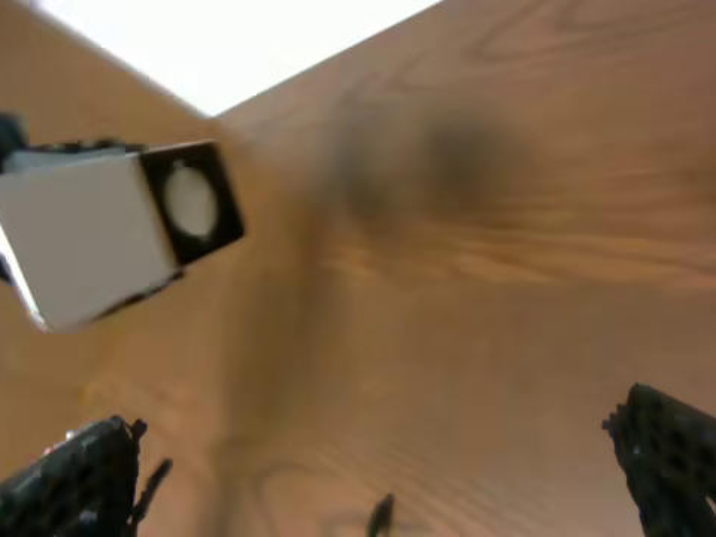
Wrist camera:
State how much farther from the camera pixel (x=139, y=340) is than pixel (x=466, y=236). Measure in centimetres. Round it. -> 43 centimetres
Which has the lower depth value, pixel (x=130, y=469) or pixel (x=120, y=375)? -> Pixel (x=130, y=469)
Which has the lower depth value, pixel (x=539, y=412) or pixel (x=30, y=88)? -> Pixel (x=539, y=412)
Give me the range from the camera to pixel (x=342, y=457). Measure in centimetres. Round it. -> 40 centimetres
